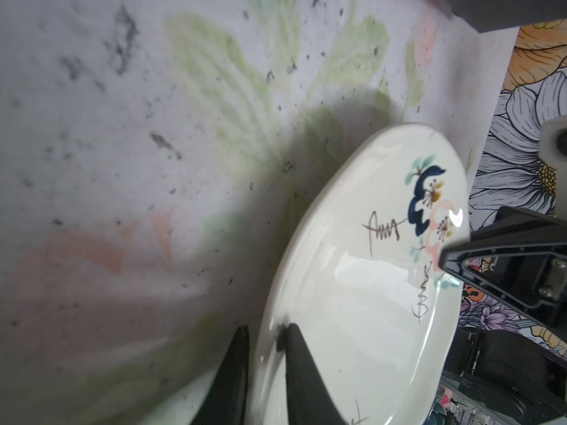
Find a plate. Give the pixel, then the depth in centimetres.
360,279, 14 cm
